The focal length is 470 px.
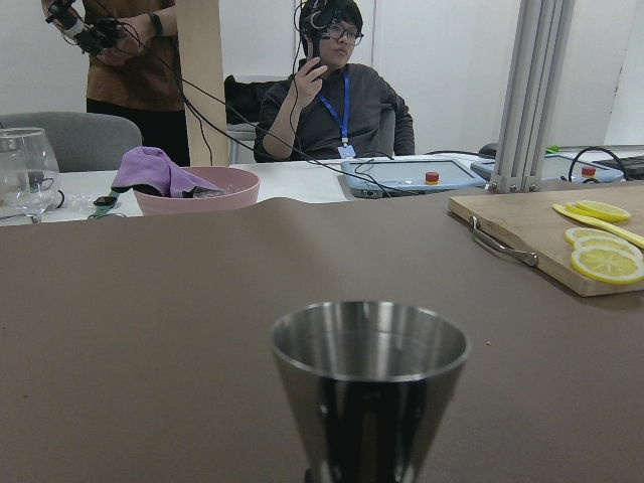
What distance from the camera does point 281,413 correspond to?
271 millimetres

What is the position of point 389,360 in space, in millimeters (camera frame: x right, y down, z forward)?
(30, 51, 205)

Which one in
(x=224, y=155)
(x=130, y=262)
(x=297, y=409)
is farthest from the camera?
(x=224, y=155)

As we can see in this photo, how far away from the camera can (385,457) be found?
16.6cm

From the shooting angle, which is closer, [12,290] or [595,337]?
[595,337]

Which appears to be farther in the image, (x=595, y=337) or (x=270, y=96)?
(x=270, y=96)

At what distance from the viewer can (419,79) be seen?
8.435 feet

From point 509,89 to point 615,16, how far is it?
2006mm

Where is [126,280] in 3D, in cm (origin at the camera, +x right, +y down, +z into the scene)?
(-17.5, 3.2, 41.7)

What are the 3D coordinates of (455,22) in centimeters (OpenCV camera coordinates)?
(71.2, -118.9, 250.8)

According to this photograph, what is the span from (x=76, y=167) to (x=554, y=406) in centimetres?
121.6

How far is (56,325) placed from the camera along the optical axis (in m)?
0.35

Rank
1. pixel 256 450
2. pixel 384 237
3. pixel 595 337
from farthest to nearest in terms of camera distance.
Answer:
1. pixel 384 237
2. pixel 595 337
3. pixel 256 450

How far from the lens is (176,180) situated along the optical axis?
68.1cm

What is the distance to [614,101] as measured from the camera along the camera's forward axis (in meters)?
2.17

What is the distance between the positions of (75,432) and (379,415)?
18.8 centimetres

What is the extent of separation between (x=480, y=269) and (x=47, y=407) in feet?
1.20

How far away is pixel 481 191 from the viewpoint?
2.189 ft

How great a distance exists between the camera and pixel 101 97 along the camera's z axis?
4.585 ft

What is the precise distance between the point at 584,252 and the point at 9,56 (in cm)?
234.7

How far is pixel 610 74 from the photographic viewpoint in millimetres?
2164

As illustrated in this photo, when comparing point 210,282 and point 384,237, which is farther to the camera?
point 384,237

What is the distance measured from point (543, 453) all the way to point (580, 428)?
0.03 m
